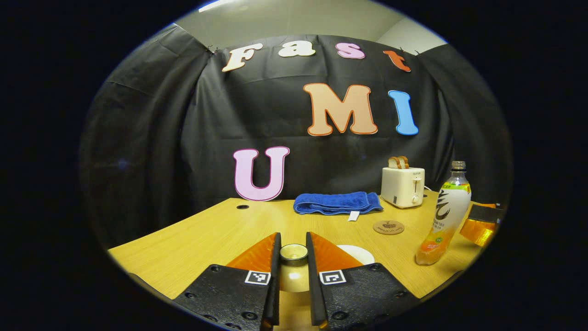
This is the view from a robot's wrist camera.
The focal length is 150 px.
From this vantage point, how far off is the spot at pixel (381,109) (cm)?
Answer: 57 cm
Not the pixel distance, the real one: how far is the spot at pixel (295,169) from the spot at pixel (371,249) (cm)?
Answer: 52 cm
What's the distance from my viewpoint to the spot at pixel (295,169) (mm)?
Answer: 691 mm
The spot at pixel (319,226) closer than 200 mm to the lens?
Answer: no
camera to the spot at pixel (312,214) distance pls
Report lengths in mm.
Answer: 481 mm
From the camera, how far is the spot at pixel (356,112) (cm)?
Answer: 60 cm
